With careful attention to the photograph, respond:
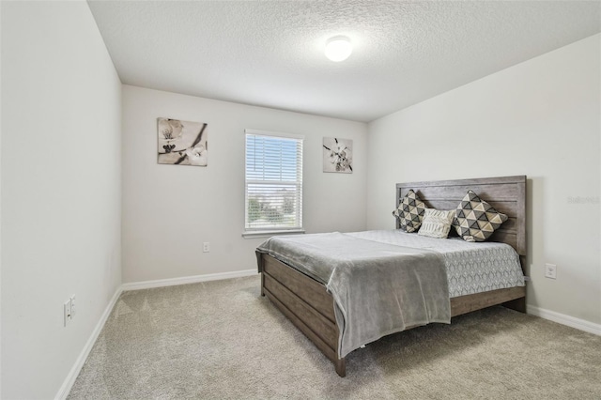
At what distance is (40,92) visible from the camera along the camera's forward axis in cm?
127

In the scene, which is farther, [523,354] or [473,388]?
[523,354]

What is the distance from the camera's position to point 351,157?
473cm

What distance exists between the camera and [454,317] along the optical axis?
8.36 feet

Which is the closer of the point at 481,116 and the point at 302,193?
the point at 481,116

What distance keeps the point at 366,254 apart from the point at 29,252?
6.02 ft

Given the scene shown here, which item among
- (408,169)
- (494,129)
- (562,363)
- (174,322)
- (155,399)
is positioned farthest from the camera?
(408,169)

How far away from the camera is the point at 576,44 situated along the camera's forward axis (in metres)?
2.38

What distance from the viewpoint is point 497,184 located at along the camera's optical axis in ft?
9.44

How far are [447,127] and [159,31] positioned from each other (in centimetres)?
324

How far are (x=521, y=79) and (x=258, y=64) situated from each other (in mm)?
2576

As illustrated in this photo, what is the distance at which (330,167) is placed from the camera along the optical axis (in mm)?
4539

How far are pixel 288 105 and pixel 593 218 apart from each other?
3.40 m

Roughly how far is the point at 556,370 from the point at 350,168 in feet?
11.3

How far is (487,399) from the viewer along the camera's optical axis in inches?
58.7

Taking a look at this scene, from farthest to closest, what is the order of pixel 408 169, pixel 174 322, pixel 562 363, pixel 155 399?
pixel 408 169, pixel 174 322, pixel 562 363, pixel 155 399

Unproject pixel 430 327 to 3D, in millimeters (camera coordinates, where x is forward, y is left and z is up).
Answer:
(2326, -1078, -1054)

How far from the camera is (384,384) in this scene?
1604 millimetres

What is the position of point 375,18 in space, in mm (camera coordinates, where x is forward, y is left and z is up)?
(2055, -546, 1330)

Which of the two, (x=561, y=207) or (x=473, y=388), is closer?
(x=473, y=388)

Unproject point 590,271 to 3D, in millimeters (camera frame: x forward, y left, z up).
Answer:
(2309, -2382, -591)

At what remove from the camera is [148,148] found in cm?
341

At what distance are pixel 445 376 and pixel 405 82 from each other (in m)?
2.84
